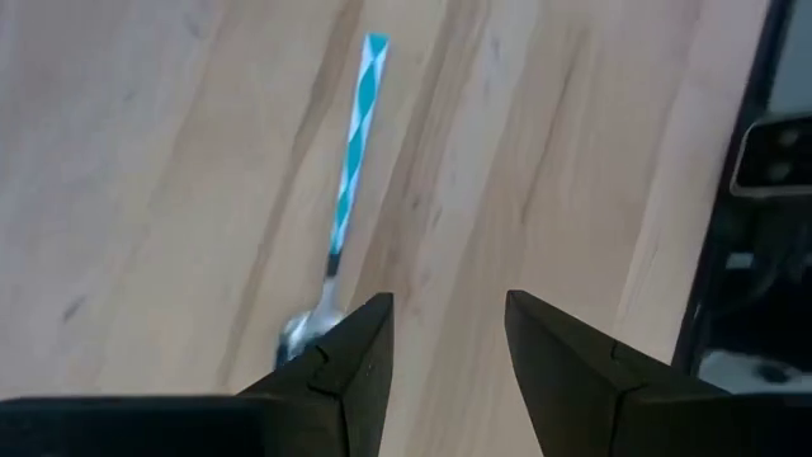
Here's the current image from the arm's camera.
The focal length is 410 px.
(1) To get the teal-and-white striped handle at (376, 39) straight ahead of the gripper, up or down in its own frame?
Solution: up
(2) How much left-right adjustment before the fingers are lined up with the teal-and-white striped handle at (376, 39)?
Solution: 2.6 centimeters left
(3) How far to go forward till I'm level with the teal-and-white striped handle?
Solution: roughly 11.6 centimeters
